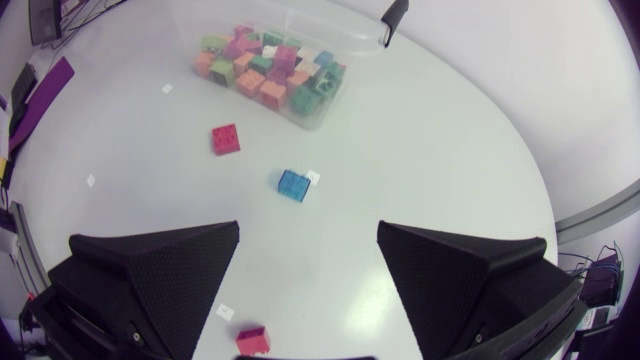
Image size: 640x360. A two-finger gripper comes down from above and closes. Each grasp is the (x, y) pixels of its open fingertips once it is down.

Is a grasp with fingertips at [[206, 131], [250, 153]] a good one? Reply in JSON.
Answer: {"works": true}

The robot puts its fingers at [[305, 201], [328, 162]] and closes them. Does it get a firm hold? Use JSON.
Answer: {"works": false, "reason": "blocked"}

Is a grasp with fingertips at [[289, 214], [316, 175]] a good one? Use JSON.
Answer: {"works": true}

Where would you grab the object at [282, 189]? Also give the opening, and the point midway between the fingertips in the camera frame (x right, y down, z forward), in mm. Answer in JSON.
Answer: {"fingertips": [[285, 212], [300, 167]], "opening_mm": 58, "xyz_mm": [-21, 24, 267]}

